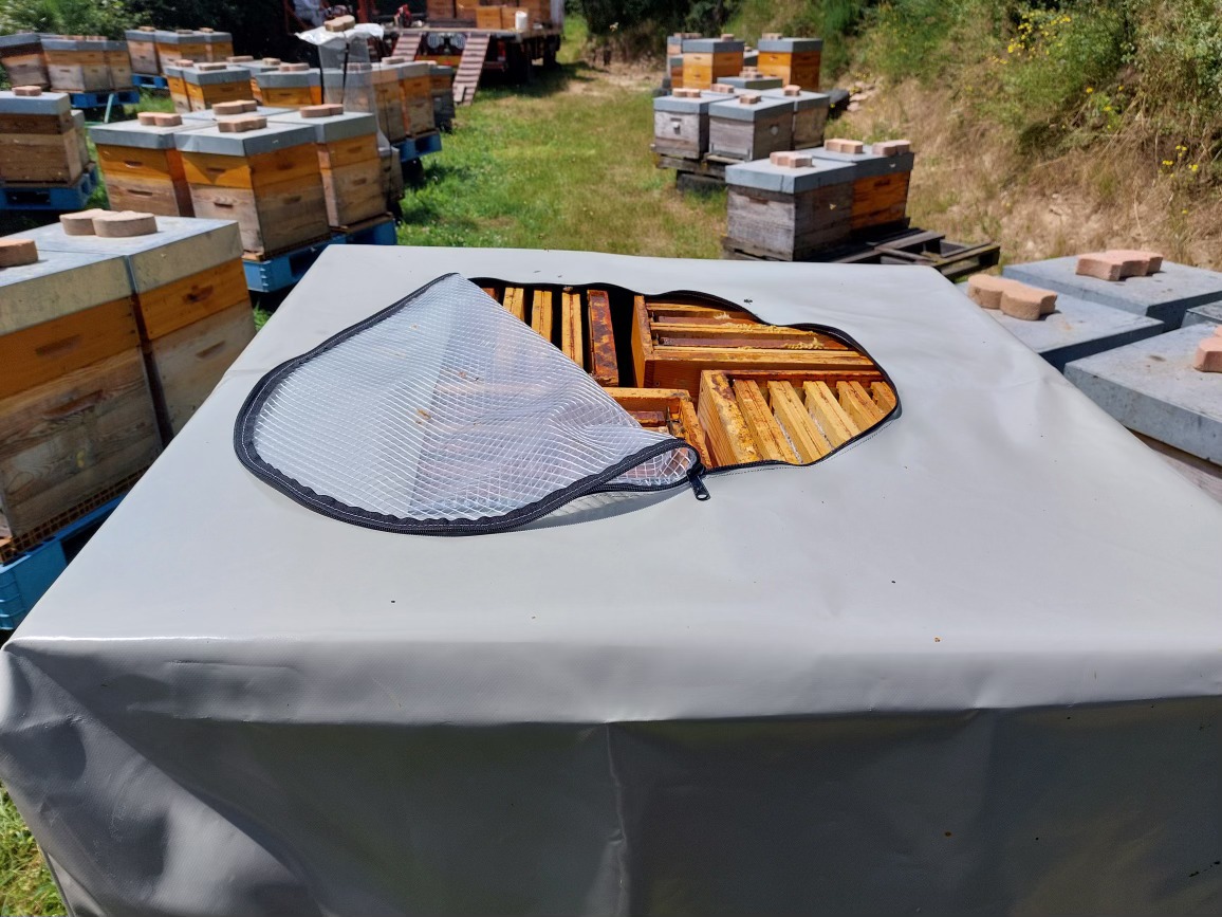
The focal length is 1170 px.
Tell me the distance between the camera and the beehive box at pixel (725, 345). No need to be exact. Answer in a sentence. It's 2.0 meters away.
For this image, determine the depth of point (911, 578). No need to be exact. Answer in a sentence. It's roughly 1.3 meters from the lens.
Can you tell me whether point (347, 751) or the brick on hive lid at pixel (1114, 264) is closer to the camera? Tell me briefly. point (347, 751)
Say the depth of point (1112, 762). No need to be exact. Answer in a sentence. I'd say 1.2 meters.
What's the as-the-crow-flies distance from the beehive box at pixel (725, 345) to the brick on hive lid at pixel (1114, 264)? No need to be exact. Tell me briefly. Best guess: 1.0 meters.
